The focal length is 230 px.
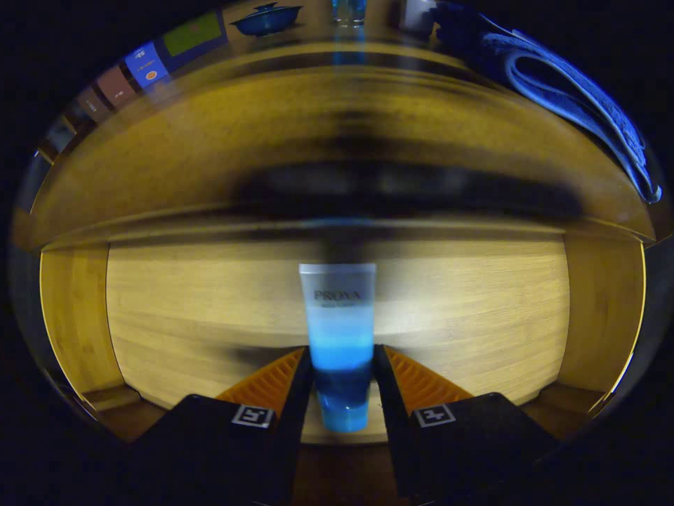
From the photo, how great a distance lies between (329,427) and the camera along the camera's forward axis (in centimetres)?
11.9

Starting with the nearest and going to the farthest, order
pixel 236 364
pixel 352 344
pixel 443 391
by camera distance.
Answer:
pixel 443 391
pixel 352 344
pixel 236 364

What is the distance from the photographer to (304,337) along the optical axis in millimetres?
139

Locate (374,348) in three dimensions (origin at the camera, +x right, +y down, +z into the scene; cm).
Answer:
(2.3, 6.9, 13.3)

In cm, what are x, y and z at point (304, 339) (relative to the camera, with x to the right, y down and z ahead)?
(-2.2, 6.4, 13.8)

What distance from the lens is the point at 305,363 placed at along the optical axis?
0.117 m

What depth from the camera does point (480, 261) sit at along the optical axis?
0.142 meters

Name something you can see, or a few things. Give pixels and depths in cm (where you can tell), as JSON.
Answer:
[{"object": "glass", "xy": [348, 10]}, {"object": "blue lidded pot", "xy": [265, 20]}, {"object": "dark handle-like band", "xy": [404, 190]}, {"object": "countertop", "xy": [312, 34]}, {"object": "open drawer", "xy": [468, 315], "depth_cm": 13.6}]

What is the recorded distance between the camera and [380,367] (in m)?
0.112

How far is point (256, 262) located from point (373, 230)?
0.267 feet

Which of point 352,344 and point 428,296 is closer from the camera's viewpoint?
point 352,344

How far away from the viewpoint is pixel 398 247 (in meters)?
0.147

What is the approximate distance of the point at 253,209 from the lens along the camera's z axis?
6.05 inches

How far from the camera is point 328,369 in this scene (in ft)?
0.380

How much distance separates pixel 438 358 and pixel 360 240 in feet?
0.355

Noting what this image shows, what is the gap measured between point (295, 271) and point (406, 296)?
74 mm

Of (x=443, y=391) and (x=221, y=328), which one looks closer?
(x=443, y=391)

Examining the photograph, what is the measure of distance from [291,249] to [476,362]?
6.50 inches
